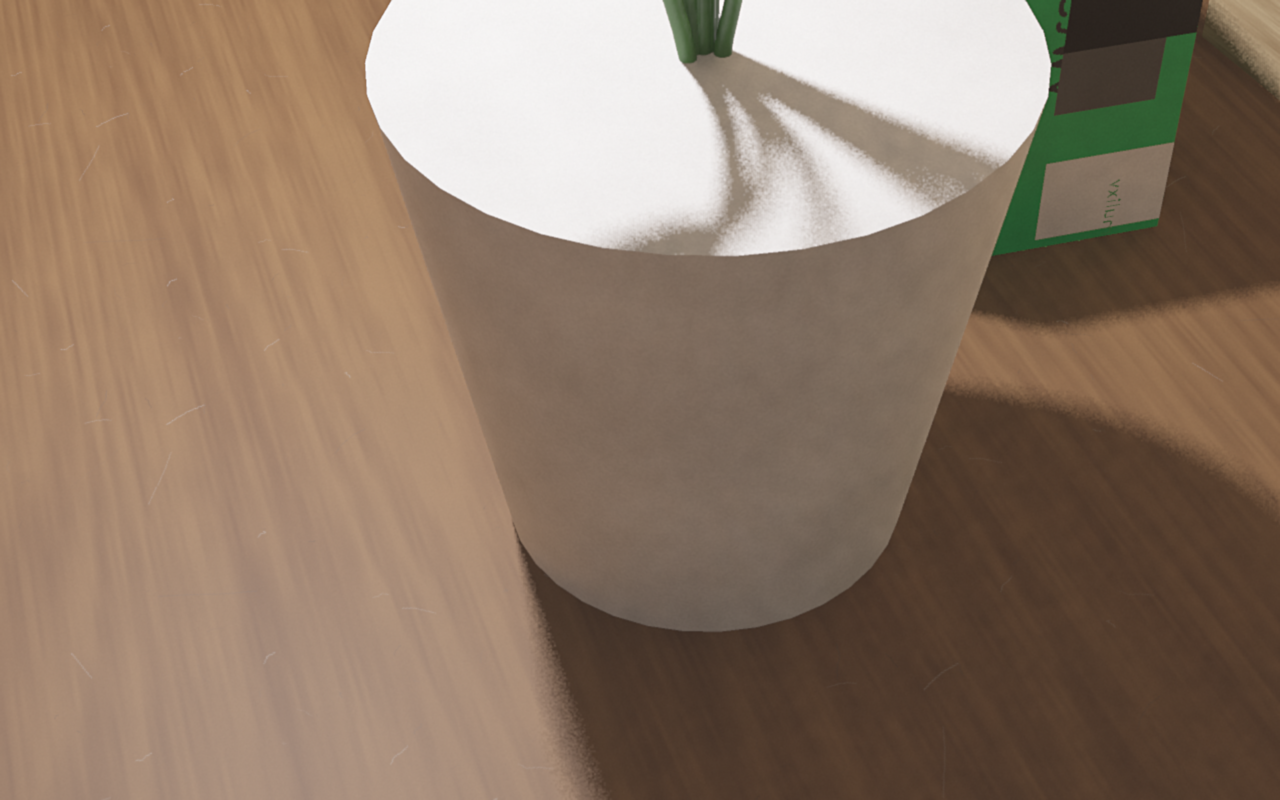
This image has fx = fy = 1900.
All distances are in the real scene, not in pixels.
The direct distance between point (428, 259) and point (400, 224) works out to 17 cm.
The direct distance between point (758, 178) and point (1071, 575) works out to 15 cm.
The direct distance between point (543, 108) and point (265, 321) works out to 18 cm.
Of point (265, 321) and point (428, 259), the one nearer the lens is point (428, 259).
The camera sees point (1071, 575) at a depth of 46 cm.
